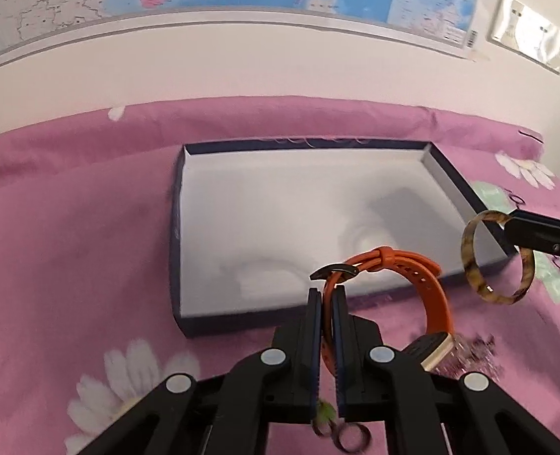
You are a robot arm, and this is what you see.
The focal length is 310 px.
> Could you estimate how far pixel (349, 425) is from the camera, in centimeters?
15.9 cm
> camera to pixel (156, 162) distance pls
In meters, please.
0.300 m
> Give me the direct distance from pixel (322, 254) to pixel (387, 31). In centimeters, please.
29.4 cm
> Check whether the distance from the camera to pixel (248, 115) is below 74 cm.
Yep
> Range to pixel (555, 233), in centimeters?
13.0 cm
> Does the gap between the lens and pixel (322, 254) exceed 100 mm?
Yep
